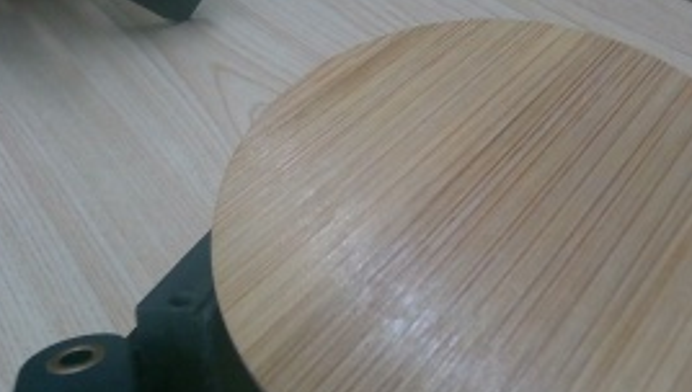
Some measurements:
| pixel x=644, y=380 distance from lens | 6 cm |
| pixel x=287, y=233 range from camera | 7 cm |
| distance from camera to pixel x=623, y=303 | 6 cm |
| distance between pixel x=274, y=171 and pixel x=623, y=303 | 5 cm |
